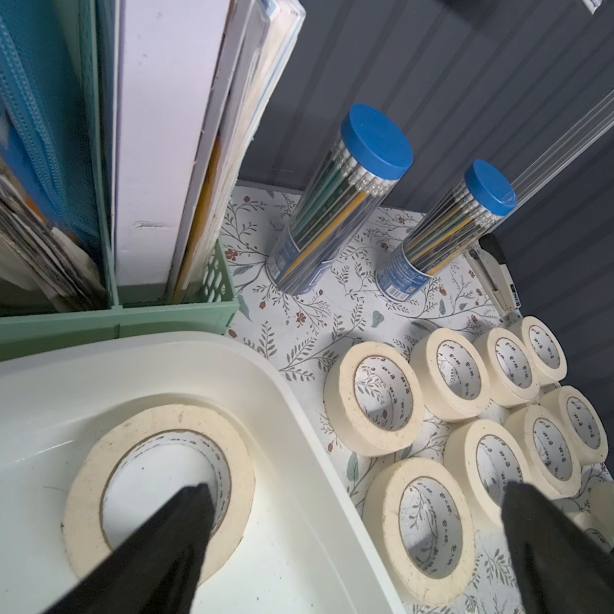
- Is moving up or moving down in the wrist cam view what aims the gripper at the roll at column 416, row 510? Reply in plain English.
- Needs to go down.
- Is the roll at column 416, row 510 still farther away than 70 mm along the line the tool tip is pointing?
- Yes.
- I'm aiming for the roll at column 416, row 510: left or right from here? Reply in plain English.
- From what I can see, right.
